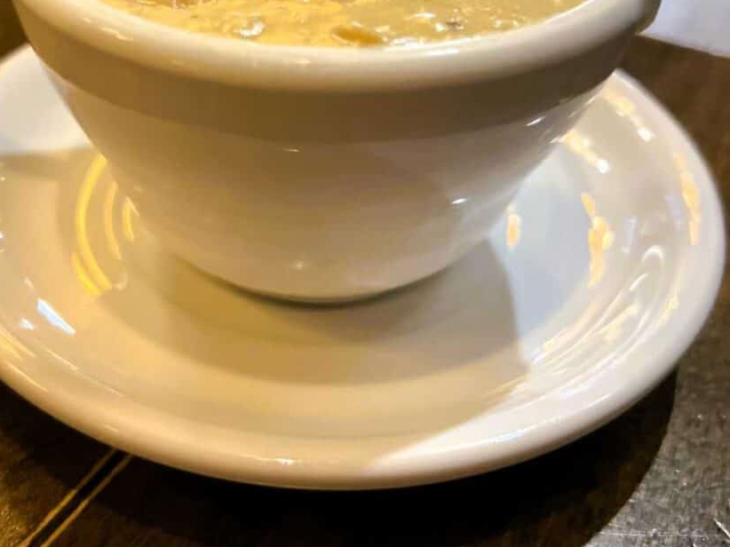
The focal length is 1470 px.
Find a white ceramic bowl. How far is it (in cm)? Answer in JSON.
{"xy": [315, 112], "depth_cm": 22.9}
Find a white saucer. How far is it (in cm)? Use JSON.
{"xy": [319, 364], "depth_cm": 26.0}
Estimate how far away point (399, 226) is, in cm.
25.1
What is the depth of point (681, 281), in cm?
27.2
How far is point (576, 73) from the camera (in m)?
0.241
